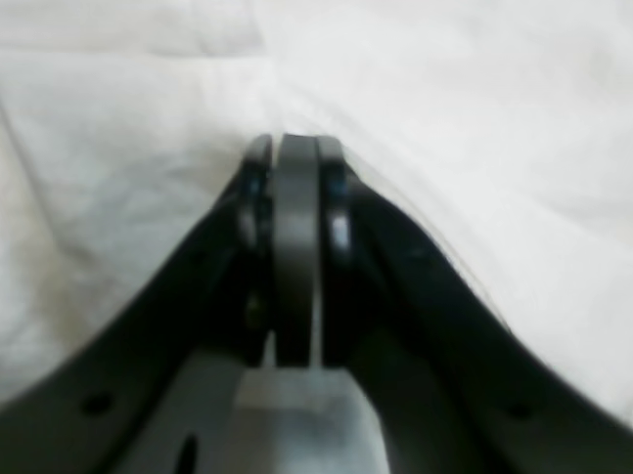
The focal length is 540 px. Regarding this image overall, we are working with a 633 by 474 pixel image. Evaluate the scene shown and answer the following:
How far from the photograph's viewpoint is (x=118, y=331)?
0.069 metres

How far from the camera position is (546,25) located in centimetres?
15.1

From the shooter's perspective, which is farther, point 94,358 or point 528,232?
point 528,232

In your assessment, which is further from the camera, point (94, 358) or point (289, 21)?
point (289, 21)

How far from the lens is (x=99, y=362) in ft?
0.211

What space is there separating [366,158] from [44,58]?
0.085 m

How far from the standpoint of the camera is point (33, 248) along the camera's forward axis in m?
0.148

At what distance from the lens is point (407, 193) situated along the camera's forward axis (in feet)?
0.482

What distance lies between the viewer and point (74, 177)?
134 millimetres

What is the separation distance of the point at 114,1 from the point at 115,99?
2.3 centimetres

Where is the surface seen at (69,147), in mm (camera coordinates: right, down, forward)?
(-62, -23, 133)

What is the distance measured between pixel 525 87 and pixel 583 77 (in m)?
0.017

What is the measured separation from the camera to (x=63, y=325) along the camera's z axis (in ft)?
0.493

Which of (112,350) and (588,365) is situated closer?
(112,350)

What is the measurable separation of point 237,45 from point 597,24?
102mm

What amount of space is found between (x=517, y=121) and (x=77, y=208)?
12.2cm

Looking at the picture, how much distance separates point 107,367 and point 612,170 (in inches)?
5.78

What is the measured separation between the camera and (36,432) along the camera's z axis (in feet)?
0.176

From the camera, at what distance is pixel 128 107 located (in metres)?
0.133

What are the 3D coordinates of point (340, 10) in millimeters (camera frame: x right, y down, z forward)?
(7, -63, 147)

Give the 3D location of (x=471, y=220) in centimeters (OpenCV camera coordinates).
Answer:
(4.3, -0.5, 14.9)
